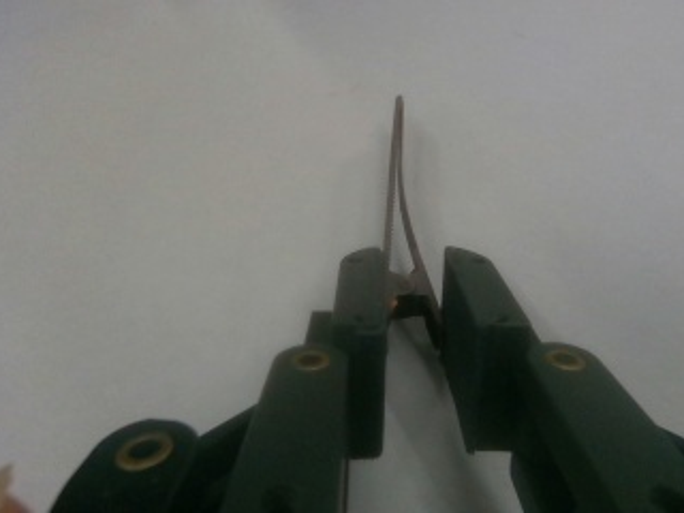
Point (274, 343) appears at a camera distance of 11.8 centimetres.
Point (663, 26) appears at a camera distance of 17.2 centimetres.
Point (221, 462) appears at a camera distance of 6.4 centimetres.
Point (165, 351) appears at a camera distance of 12.0 centimetres.
